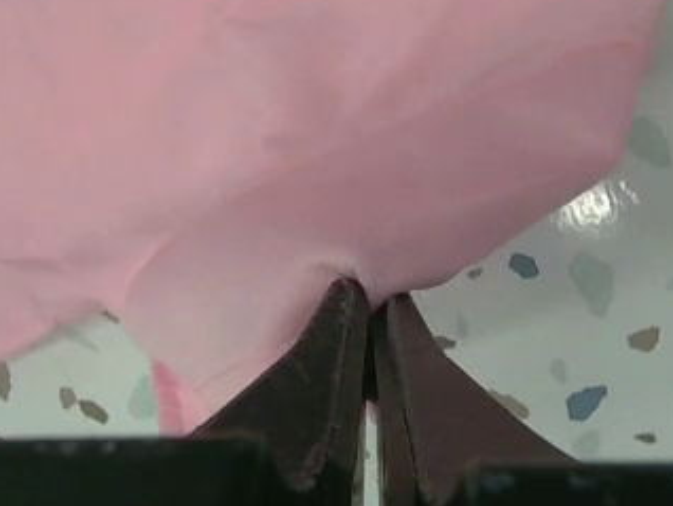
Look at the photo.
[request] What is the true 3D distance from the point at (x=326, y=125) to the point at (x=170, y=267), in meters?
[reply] 0.079 meters
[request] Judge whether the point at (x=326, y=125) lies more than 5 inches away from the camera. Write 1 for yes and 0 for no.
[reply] 1
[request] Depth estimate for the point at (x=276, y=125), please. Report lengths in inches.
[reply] 10.7 inches
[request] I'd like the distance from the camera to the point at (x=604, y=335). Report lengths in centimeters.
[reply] 25.8 centimeters
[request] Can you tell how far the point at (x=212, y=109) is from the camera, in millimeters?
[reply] 280 millimeters
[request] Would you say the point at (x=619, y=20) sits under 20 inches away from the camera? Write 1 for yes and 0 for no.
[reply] 1
